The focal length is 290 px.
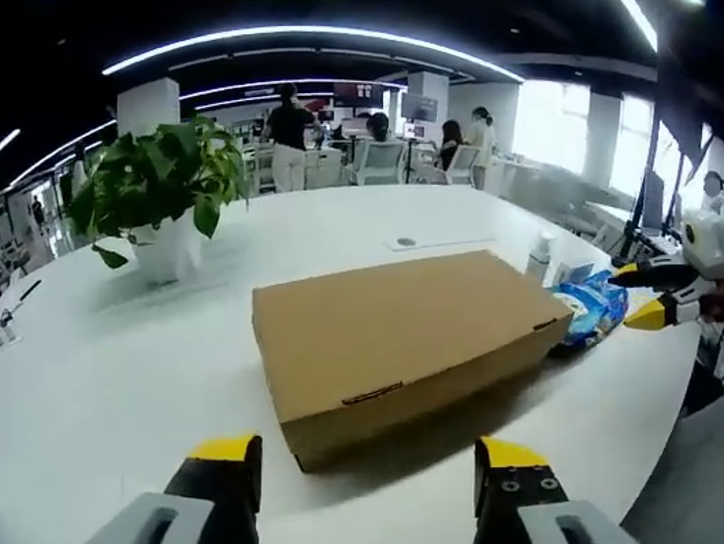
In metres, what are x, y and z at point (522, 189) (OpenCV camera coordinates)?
(2.560, -1.405, 4.045)

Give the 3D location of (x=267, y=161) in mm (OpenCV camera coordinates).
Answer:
(-969, -1166, 2729)

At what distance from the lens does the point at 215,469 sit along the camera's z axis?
6.8cm

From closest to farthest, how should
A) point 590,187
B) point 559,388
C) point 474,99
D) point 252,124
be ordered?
1. point 559,388
2. point 590,187
3. point 474,99
4. point 252,124

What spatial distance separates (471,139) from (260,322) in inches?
140.07

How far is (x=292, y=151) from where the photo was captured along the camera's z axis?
251.2 cm

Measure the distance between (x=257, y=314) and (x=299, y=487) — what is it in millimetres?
152

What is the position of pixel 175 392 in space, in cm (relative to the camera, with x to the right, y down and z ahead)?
(-21.1, 12.7, 25.4)

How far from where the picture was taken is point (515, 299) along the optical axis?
0.264 metres

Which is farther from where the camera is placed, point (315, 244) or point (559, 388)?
point (315, 244)

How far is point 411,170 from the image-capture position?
3.397 metres

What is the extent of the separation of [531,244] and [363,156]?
2.128 metres

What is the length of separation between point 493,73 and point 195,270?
5.846m

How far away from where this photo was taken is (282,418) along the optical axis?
0.494ft

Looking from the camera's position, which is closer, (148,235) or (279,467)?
(279,467)

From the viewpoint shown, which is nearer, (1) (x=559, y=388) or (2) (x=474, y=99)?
(1) (x=559, y=388)

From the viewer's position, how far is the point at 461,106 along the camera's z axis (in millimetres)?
5138

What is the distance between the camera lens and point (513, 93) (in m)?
4.051

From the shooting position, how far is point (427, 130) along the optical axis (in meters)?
3.473

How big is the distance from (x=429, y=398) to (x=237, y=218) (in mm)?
752

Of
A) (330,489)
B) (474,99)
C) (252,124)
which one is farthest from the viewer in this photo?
(252,124)

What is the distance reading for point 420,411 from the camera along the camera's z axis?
201 millimetres

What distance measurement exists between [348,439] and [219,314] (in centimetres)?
28.8
